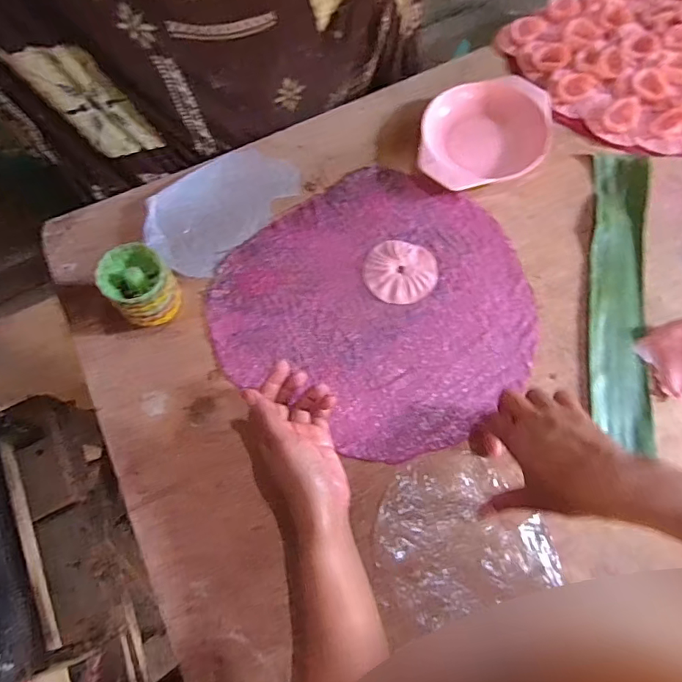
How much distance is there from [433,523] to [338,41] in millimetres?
552

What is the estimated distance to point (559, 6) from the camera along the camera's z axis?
68.7cm

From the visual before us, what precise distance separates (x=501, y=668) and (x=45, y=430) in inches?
25.68

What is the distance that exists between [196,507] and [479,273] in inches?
15.11

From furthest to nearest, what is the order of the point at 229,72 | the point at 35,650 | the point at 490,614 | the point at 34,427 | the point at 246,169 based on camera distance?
the point at 34,427 > the point at 246,169 > the point at 229,72 > the point at 35,650 > the point at 490,614

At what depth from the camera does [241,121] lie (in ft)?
2.053

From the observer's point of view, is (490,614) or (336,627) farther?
(490,614)

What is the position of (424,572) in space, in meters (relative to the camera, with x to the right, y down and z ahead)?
(0.074, 0.205, 0.443)

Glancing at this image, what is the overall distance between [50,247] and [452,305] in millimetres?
463

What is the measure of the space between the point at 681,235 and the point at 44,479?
2.865 feet

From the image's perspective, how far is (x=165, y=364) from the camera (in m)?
0.522

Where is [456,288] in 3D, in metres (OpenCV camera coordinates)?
(0.128, -0.058, 0.555)

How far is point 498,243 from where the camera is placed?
0.577m

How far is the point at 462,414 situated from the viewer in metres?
0.498

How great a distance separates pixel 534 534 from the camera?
1.493ft

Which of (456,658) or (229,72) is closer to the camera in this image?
(456,658)

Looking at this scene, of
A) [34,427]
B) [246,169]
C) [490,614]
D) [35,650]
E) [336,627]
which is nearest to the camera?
[336,627]

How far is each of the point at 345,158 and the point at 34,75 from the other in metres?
0.332

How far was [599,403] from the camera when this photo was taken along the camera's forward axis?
50.2 centimetres

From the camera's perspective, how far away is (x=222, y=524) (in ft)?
1.507

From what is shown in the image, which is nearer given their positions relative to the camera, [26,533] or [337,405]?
[337,405]

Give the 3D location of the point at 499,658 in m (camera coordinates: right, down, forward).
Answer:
(0.133, 0.265, 0.417)

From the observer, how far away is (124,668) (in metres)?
0.624
